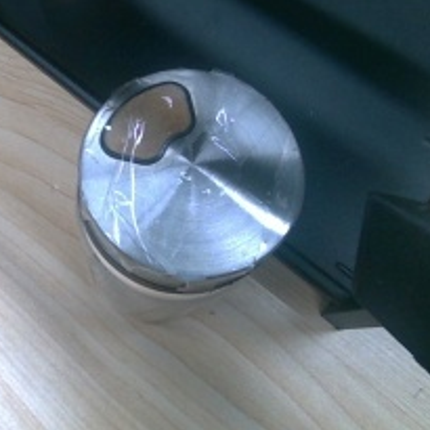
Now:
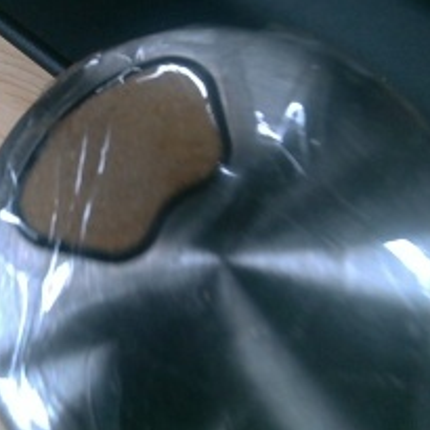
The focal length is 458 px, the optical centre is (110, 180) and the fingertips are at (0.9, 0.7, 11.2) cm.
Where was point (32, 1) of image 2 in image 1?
[70, 45]
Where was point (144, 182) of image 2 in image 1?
[157, 132]
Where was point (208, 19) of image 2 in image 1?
[189, 64]
